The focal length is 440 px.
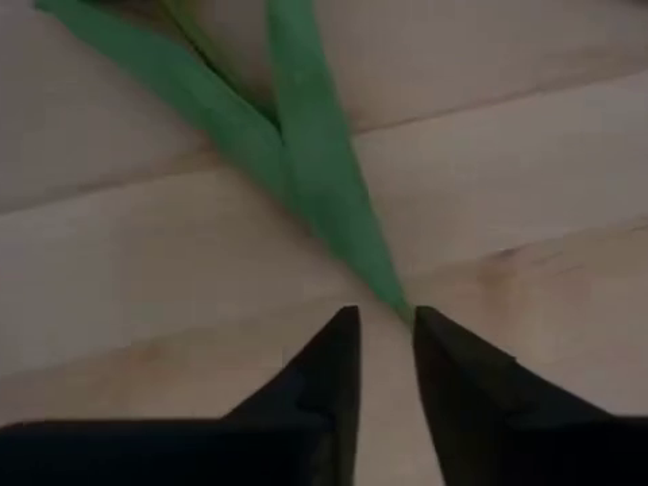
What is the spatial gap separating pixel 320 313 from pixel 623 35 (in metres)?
0.135

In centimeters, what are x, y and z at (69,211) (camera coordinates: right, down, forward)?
(-7.5, -0.9, 13.3)

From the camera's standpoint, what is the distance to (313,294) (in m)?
0.148

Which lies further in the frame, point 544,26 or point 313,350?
point 544,26

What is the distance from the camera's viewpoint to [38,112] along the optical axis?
4.90 inches

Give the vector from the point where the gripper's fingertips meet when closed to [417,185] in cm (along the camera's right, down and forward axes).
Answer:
(1.4, -3.9, 3.4)

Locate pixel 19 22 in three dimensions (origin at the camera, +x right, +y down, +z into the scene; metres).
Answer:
(-0.079, -0.057, 0.118)

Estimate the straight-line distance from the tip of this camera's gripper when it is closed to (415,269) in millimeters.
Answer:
45

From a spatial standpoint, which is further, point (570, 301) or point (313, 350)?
point (570, 301)

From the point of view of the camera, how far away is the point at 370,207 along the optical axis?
5.54 inches

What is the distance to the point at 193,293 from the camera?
0.468 ft

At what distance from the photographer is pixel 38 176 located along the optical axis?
12.9 cm

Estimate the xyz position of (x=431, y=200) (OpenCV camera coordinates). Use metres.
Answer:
(0.036, -0.014, 0.144)

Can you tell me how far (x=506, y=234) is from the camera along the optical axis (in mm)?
150

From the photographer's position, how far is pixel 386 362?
155 mm

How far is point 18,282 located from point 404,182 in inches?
4.83

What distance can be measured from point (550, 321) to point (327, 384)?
0.130m

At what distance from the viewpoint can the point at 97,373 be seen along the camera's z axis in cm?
14.6

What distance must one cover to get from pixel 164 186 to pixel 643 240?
170 millimetres

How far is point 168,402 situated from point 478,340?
0.115 meters

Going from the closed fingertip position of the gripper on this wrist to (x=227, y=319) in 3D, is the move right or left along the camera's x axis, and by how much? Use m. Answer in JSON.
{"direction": "left", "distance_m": 0.048}

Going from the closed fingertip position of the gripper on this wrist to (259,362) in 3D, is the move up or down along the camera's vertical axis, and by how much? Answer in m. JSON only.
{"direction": "down", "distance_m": 0.021}

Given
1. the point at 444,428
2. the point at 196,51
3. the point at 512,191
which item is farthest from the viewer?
the point at 512,191

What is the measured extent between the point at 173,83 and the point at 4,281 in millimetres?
79

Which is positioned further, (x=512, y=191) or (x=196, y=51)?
(x=512, y=191)

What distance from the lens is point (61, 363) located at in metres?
0.144

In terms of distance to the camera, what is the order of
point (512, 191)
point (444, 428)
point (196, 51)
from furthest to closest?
point (512, 191)
point (196, 51)
point (444, 428)
